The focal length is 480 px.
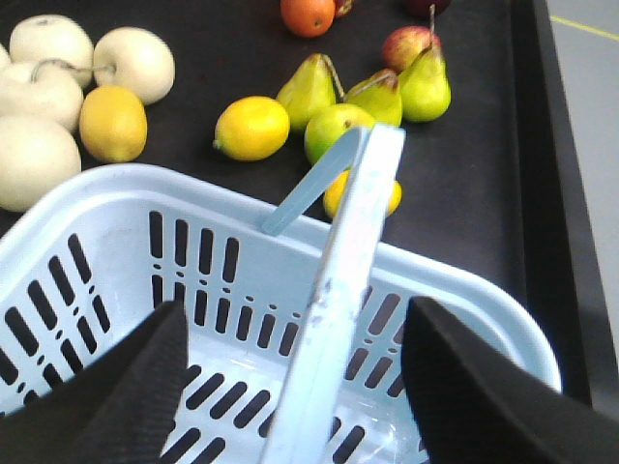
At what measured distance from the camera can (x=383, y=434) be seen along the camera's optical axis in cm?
35.1

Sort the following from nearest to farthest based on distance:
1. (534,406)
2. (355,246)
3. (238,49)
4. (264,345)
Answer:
(534,406)
(355,246)
(264,345)
(238,49)

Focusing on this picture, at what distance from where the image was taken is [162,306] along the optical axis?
10.8cm

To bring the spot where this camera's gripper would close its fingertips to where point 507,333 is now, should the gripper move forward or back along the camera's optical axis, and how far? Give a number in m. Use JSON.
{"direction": "forward", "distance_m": 0.133}

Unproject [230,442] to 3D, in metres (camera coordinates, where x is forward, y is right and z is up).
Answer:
(0.329, -0.046, -0.157)

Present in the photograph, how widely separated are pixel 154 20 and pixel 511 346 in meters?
0.606

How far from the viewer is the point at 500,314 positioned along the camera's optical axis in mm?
256

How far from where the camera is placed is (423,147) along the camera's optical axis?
578 millimetres

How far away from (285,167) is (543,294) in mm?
274

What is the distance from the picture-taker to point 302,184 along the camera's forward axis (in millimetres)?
236

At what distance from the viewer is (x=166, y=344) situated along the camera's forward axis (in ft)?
0.317

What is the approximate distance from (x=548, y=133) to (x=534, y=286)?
203 mm

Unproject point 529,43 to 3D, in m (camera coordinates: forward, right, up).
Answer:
(0.747, 0.359, 0.264)

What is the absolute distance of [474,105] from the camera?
0.662 meters

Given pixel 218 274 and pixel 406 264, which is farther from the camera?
pixel 218 274

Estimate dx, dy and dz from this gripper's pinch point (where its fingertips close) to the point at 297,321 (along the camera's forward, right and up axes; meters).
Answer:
(0.199, -0.001, -0.043)

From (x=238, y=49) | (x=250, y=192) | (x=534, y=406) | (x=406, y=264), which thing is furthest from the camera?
(x=238, y=49)

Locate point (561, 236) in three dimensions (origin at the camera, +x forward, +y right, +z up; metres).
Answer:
(0.445, 0.243, -0.022)

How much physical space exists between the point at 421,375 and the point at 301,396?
27 millimetres

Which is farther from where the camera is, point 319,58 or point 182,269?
point 319,58

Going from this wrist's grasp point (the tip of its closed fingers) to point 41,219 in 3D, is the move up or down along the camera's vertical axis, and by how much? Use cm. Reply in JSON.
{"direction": "up", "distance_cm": 2.7}

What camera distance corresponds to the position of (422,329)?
0.105 m

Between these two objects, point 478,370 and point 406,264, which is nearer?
point 478,370

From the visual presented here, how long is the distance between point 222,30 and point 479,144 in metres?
0.379

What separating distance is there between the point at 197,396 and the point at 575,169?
43.4 cm

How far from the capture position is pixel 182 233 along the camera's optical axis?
30.7cm

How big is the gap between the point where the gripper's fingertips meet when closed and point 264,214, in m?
0.153
